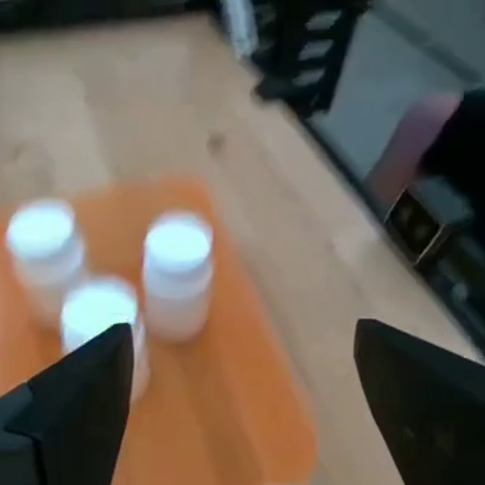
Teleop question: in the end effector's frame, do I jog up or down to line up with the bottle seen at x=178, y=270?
For pointing at the bottle seen at x=178, y=270, the required vertical shift in the end effector's frame is down.
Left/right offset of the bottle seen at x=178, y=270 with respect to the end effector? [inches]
0.9 in left to line up with the bottle seen at x=178, y=270.
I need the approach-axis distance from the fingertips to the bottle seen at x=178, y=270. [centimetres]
The bottle seen at x=178, y=270: 12.2 cm.
